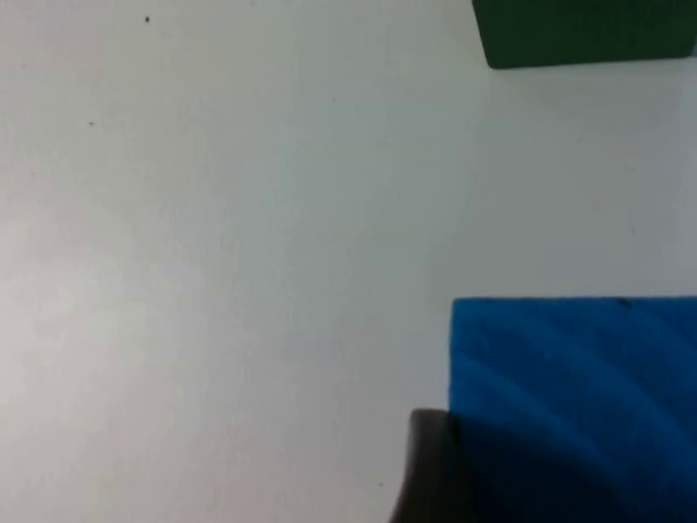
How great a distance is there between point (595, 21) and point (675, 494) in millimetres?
110

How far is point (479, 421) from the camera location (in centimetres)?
11.8

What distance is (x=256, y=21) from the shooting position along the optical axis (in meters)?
0.22

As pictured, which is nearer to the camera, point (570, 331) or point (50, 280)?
point (570, 331)

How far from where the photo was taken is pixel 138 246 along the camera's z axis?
8.54 inches

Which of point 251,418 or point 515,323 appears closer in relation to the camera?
point 515,323

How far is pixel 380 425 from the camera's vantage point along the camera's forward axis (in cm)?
18.1

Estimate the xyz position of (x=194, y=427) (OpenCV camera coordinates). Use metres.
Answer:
(-0.046, 0.044, 0.199)

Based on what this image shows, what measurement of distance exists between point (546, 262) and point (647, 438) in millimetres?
72

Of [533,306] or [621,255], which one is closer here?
[533,306]

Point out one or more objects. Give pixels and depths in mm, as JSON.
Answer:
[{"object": "blue cube", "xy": [571, 403], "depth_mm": 114}]

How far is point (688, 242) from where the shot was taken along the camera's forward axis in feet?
0.54

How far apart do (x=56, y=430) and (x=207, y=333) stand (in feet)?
0.20

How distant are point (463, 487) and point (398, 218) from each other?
0.11 metres

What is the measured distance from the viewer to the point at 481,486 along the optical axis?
115mm

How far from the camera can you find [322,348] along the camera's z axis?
0.19 metres

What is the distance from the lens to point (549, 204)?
6.98 inches

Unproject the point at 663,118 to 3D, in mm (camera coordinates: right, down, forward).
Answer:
(81, -42, 172)
